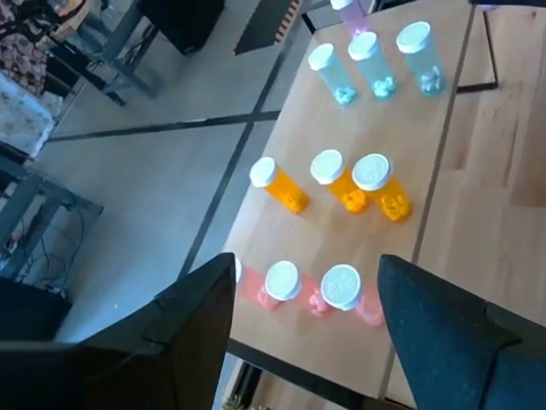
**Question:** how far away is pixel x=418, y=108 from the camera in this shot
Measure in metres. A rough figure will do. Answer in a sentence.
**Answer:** The camera depth at pixel x=418, y=108 is 0.3 metres.

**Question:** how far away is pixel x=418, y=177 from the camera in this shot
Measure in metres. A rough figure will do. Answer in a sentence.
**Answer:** The camera depth at pixel x=418, y=177 is 0.3 metres.

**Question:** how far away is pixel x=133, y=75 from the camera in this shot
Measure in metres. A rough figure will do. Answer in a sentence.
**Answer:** The camera depth at pixel x=133, y=75 is 3.3 metres.

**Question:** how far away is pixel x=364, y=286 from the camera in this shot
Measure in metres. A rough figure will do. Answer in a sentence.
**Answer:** The camera depth at pixel x=364, y=286 is 0.3 metres.

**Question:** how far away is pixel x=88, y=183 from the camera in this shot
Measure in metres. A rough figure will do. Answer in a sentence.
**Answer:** The camera depth at pixel x=88, y=183 is 3.4 metres.

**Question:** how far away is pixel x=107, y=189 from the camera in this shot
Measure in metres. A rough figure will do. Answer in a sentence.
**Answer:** The camera depth at pixel x=107, y=189 is 3.1 metres.

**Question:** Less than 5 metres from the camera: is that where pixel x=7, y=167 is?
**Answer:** yes

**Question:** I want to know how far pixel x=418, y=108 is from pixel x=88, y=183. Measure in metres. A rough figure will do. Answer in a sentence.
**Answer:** The segment joining pixel x=418, y=108 and pixel x=88, y=183 has a length of 3.5 metres.

